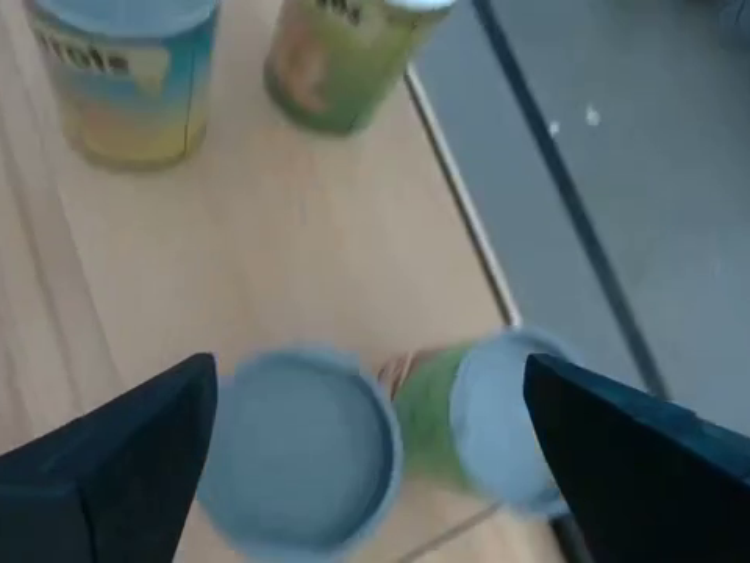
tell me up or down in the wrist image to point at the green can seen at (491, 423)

down

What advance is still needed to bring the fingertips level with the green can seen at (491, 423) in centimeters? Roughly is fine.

6cm

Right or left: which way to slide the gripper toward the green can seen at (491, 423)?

right

